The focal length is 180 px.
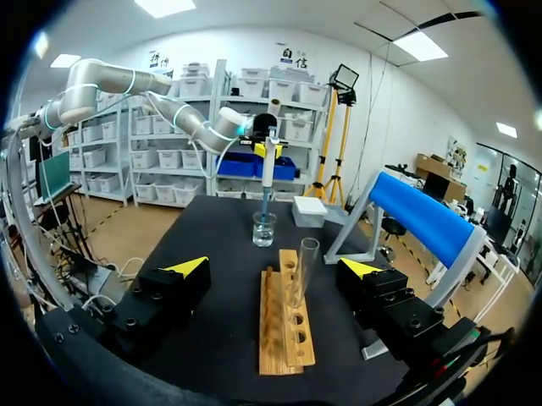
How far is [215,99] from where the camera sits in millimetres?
1568

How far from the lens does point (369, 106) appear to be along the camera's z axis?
2132 millimetres

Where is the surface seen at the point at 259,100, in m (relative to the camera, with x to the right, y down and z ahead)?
(-0.154, -0.990, 1.615)

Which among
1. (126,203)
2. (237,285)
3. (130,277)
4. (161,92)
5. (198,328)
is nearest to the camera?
(198,328)

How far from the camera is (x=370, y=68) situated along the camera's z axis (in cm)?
189.8

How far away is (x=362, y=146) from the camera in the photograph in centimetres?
236.2

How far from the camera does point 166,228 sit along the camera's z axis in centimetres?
166.4

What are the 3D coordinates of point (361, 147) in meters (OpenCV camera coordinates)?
(1.282, -0.750, 2.365)

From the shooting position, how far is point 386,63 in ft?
6.050

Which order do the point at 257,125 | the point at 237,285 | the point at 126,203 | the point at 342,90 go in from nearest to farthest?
the point at 237,285
the point at 257,125
the point at 342,90
the point at 126,203

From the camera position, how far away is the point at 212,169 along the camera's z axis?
186.1 cm

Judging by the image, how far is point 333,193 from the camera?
2129 mm

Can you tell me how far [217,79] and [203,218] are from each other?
5.260 ft

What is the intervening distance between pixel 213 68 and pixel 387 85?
2.614 metres

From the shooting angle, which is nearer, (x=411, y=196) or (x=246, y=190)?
(x=411, y=196)

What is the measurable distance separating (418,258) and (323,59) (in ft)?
9.480

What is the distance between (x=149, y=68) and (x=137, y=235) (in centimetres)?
241.2

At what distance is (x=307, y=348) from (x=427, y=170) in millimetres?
3373

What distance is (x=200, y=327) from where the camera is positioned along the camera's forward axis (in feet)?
0.784

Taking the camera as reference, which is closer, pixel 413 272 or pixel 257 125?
pixel 257 125

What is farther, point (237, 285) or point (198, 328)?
point (237, 285)

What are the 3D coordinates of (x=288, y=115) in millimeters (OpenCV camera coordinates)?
(137, -836, 1673)

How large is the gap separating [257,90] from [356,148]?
5.296 feet
